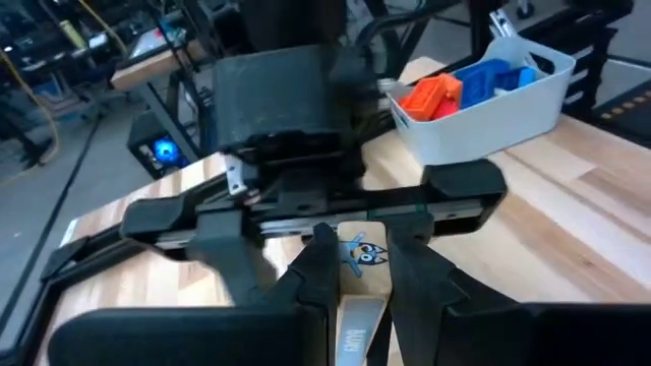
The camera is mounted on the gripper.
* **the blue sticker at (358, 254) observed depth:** 4 inches
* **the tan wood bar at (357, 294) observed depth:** 3 inches
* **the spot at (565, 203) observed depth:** 13 inches
